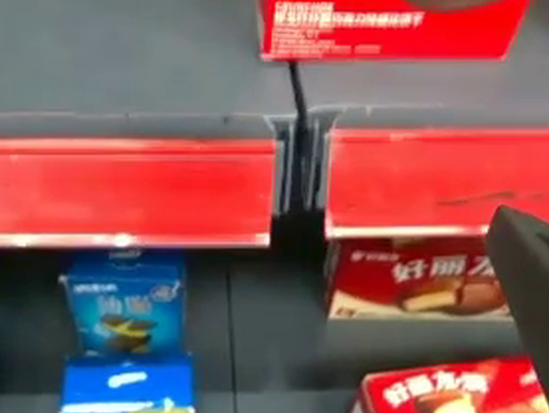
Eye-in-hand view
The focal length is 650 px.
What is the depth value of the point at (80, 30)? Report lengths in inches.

10.6 in

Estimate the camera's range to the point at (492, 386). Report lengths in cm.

51.1 cm

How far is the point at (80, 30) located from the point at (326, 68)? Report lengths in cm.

10.4 cm

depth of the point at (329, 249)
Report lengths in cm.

64.0 cm

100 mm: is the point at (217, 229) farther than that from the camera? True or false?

True

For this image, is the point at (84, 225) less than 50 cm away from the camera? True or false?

True

